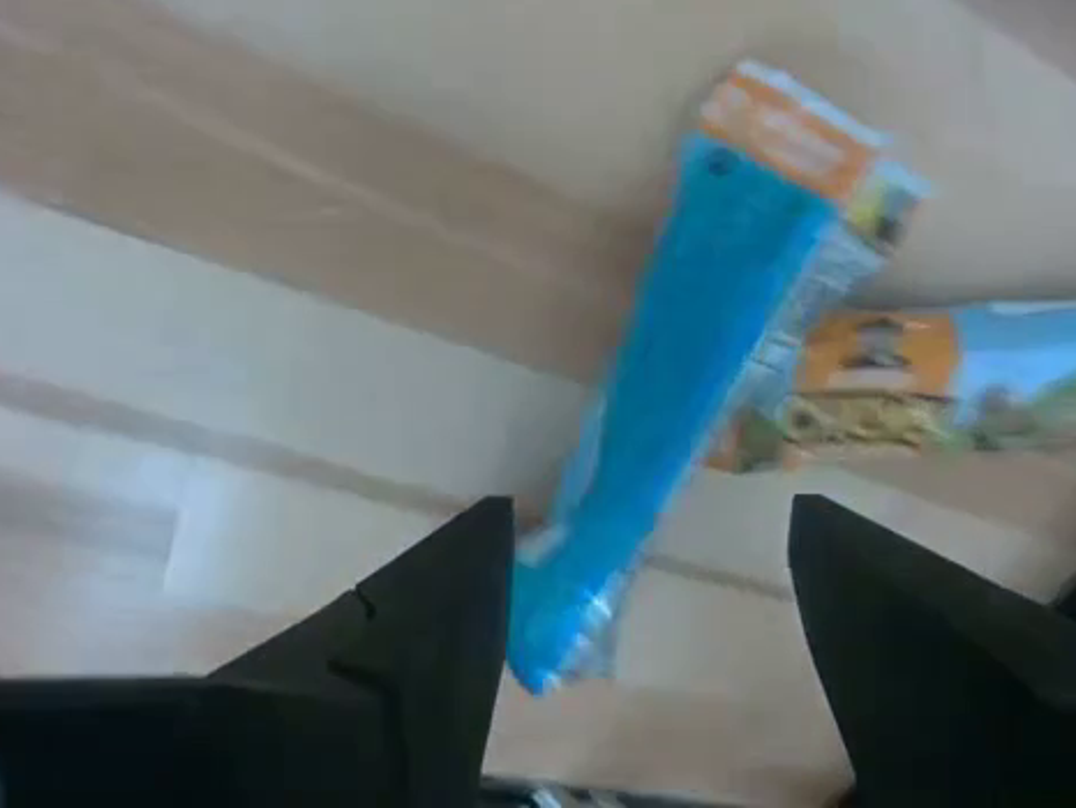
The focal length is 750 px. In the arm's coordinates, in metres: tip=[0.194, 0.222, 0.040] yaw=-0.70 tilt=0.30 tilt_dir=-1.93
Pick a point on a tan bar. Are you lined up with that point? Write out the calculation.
Tan bar: at (1042, 372)
Spot straight below the gripper: (623, 390)
Error right in the image ≈ 0.089 m
Error up in the image ≈ -0.009 m (measured in the arm's xy plane; from this camera angle, the point appears above the landing spot)
Image right, in the arm's axes = (cos(yaw), sin(yaw)) = (cos(-0.70), sin(-0.70)) = (0.765, -0.644)
Image up, in the arm's axes = (-sin(yaw), cos(yaw)) = (0.644, 0.765)
Move = error right · image right + error up · image up = 0.089 · (0.765, -0.644) + (-0.009) · (0.644, 0.765) = (0.062, -0.064) m
Target = tip + move = (0.194, 0.222) + (0.062, -0.064) = (0.256, 0.158) m
Distance to move = √(0.062² + (-0.064)²) = 0.089 m
Lined up (within 0.02 m)? 0.089 ≥ 0.02, so no
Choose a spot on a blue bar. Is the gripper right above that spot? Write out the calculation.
Blue bar: at (654, 405)
Spot straight below the gripper: (623, 390)
Error right in the image ≈ 0.006 m
Error up in the image ≈ -0.002 m
Image right, in the arm's axes = (cos(yaw), sin(yaw)) = (cos(-0.70), sin(-0.70)) = (0.765, -0.644)
Image up, in the arm's axes = (-sin(yaw), cos(yaw)) = (0.644, 0.765)
Move = error right · image right + error up · image up = 0.006 · (0.765, -0.644) + (-0.002) · (0.644, 0.765) = (0.003, -0.005) m
Target = tip + move = (0.194, 0.222) + (0.003, -0.005) = (0.197, 0.217) m
Distance to move = √(0.003² + (-0.005)²) = 0.006 m
Lined up (within 0.02 m)? 0.006 < 0.02, so yes
